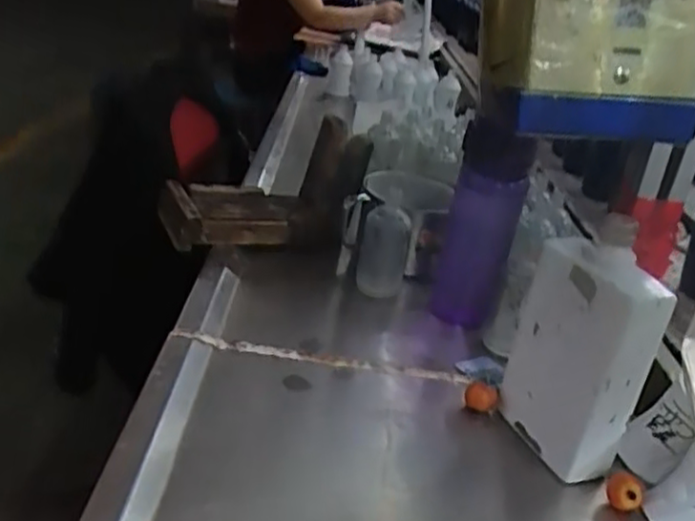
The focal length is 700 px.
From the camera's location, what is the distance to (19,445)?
5.048ft

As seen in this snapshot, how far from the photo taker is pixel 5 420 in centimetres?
158.6

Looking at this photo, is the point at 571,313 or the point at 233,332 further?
the point at 233,332

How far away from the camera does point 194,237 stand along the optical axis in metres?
0.823

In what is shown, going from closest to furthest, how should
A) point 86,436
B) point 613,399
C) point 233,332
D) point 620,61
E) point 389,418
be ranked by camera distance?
1. point 620,61
2. point 613,399
3. point 389,418
4. point 233,332
5. point 86,436

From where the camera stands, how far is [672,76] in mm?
498

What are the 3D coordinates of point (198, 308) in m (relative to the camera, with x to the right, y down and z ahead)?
(-0.152, 0.049, 0.714)

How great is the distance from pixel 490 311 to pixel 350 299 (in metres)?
0.150

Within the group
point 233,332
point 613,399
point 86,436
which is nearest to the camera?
point 613,399

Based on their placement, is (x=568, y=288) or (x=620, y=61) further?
(x=568, y=288)

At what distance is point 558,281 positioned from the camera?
1.822 ft

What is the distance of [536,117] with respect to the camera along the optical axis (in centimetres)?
50.2

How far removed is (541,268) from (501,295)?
16.1 cm

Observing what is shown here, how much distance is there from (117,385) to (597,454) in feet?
3.546

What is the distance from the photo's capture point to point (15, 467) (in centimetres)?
153.3

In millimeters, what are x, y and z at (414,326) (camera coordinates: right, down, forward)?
(72, 71, 748)

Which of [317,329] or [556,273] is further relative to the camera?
[317,329]

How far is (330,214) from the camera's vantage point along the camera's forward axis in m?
0.900

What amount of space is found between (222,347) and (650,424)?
38.2 cm

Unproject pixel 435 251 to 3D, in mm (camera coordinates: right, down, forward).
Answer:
(107, -11, 849)

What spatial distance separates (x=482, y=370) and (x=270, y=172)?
619mm

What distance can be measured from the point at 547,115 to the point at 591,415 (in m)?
0.231

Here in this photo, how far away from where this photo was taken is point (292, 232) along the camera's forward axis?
34.56 inches
